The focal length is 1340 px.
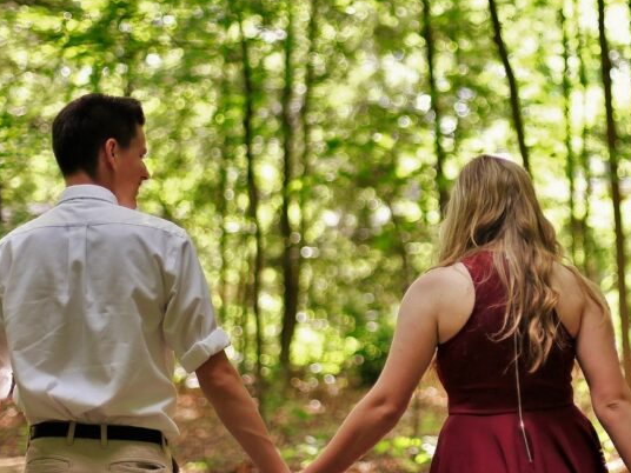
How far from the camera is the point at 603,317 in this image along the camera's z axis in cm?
383

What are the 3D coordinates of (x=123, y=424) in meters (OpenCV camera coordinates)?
(-0.51, 0.50, 3.66)

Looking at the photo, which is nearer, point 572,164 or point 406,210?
point 572,164

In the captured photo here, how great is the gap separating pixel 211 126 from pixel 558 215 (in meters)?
8.44

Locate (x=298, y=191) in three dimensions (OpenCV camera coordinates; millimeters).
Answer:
(-193, -529, 15672)

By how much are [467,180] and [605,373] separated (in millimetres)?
685

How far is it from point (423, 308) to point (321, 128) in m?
16.9

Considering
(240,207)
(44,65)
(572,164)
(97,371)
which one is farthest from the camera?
(240,207)

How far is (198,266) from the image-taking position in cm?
369

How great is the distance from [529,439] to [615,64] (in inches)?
773

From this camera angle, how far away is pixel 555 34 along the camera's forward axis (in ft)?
71.3

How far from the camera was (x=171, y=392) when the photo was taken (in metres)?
3.79

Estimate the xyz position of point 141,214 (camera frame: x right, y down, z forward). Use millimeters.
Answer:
(-476, -61, 3770)

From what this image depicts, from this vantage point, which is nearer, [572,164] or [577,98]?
[572,164]

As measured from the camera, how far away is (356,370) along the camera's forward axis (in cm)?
2051

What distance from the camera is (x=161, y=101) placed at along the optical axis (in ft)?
62.8

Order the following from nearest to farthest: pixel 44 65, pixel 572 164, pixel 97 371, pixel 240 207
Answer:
pixel 97 371, pixel 572 164, pixel 44 65, pixel 240 207

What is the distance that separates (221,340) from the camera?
147 inches

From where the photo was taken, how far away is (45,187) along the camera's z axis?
23.7m

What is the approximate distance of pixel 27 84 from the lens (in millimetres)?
19516

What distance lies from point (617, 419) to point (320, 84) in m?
16.4

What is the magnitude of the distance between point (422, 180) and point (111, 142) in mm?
13203
